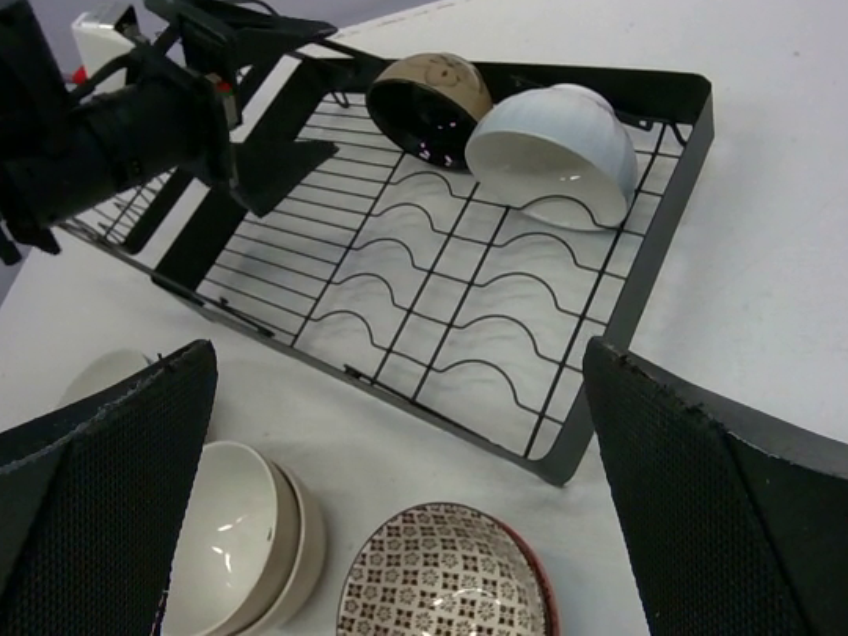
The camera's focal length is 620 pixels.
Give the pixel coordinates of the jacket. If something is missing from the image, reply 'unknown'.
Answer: unknown
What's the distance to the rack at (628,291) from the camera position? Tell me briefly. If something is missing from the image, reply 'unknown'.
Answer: Looks like 364 millimetres.
